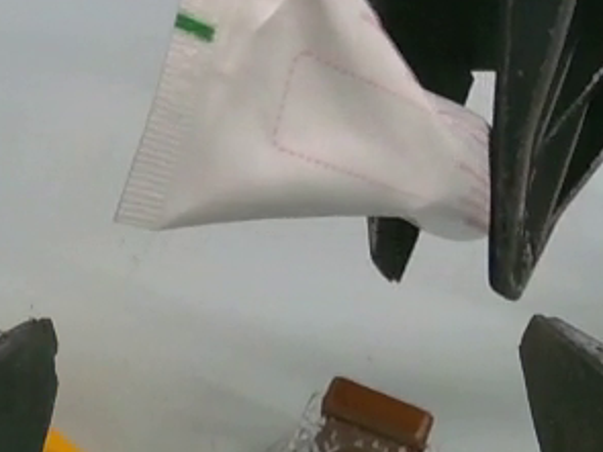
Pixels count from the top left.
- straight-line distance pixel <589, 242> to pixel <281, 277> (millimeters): 241
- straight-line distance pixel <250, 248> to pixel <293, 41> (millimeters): 486
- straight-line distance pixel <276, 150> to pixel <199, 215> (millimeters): 15
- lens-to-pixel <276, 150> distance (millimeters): 121
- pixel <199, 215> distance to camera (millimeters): 117
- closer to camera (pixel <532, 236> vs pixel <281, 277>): pixel <532, 236>
